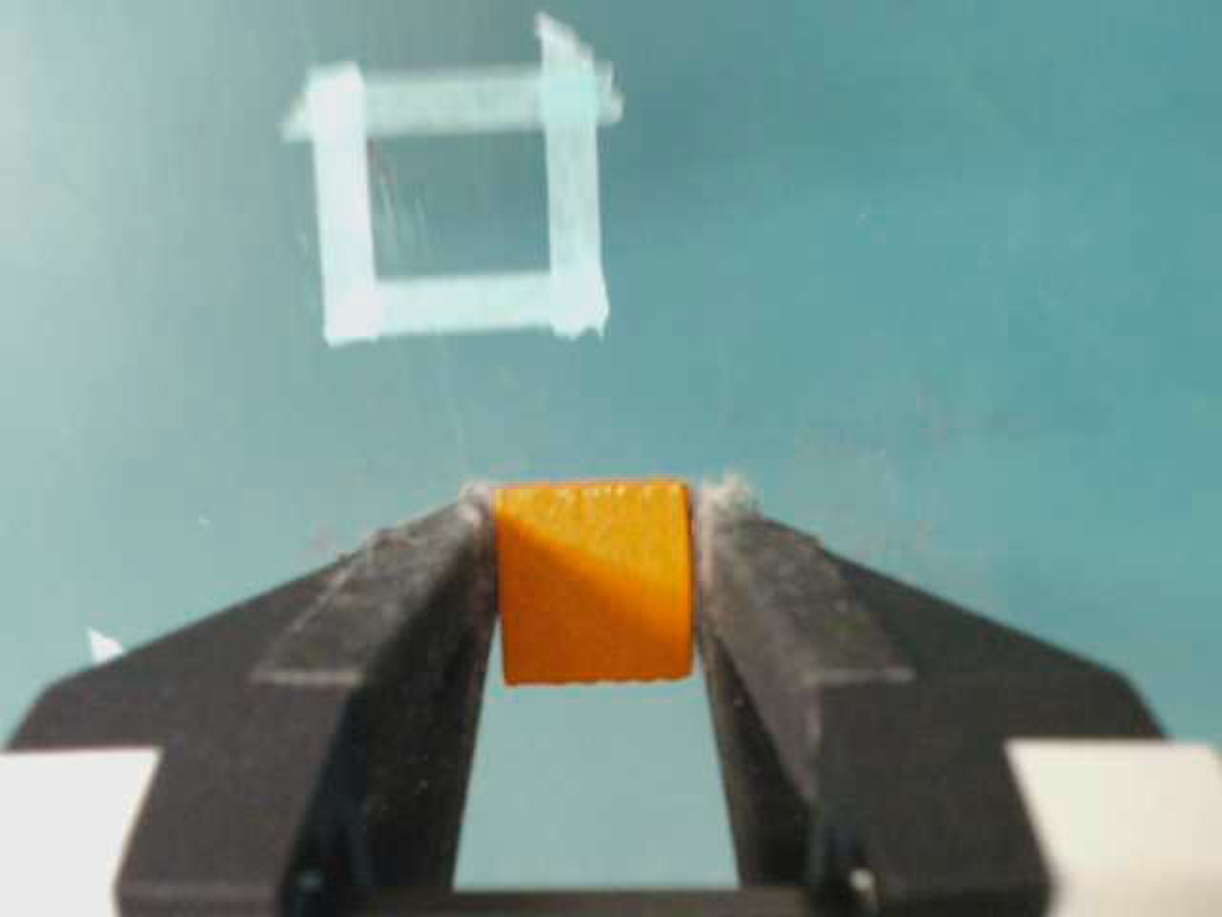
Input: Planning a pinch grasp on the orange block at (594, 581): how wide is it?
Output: Around 22 mm across.
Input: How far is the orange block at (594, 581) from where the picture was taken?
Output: That's 141 mm.
